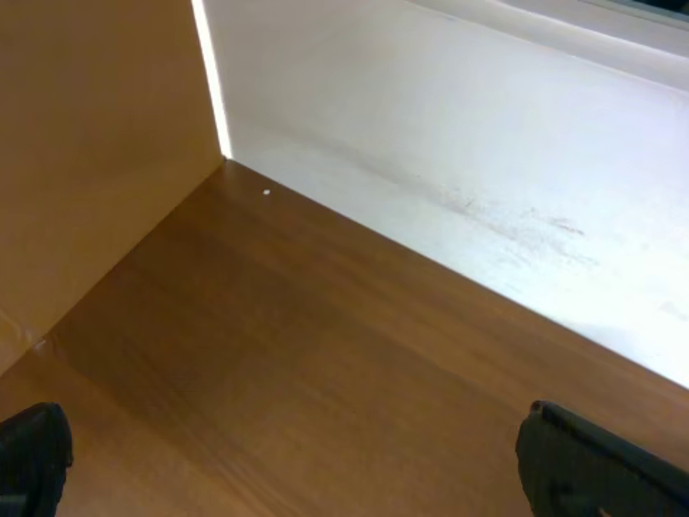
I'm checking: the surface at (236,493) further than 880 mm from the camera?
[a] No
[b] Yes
[a]
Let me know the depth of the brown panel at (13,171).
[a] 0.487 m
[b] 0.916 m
[a]
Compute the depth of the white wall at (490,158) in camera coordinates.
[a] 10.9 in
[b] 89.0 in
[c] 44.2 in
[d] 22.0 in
[d]
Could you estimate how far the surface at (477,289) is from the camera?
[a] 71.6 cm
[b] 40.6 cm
[a]
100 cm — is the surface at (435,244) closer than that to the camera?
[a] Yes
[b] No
[a]
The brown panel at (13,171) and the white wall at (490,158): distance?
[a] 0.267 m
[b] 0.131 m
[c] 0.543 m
[c]
